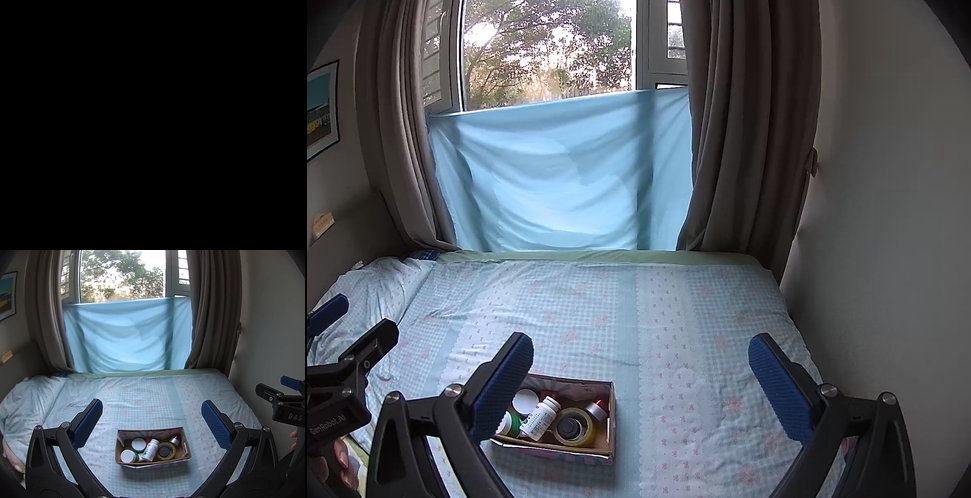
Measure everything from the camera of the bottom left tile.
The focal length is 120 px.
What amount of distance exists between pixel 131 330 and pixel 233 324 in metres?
0.949

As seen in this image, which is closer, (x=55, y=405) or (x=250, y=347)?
(x=55, y=405)

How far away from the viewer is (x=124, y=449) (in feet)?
1.540

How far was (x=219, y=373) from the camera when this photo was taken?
0.995 m

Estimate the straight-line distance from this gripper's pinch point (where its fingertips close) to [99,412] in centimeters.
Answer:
6.1

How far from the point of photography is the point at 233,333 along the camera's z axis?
855 millimetres

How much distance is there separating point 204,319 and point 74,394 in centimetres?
119.8

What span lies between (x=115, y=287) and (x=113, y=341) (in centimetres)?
53.3

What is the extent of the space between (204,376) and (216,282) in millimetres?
808

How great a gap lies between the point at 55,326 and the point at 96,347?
0.500 meters

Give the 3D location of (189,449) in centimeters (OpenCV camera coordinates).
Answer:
(15.9, 35.6, 39.8)

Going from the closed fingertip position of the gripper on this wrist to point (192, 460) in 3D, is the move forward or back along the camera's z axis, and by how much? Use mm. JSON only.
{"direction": "forward", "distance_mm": 282}

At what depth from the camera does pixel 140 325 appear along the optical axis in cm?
103.2

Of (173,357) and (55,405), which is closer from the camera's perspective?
(55,405)

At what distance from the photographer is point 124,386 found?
876 mm

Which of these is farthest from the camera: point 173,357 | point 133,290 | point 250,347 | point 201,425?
point 173,357

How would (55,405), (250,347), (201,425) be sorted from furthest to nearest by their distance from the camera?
(250,347)
(55,405)
(201,425)

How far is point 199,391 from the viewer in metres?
0.815

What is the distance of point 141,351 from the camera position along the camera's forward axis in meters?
1.183

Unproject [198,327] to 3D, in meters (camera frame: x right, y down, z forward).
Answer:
(0.372, -0.314, 0.856)

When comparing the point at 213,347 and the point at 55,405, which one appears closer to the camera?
the point at 55,405

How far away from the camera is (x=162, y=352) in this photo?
1212 mm

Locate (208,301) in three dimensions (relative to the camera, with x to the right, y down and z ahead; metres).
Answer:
(0.438, -0.505, 0.735)

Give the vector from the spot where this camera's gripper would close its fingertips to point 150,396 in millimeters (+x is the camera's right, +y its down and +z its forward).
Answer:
(-18, 169, 663)

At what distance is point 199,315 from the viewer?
32.12 inches

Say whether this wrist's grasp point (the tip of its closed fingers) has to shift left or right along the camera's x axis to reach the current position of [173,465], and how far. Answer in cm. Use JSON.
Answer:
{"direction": "right", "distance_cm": 9.8}

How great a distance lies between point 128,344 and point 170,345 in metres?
0.421
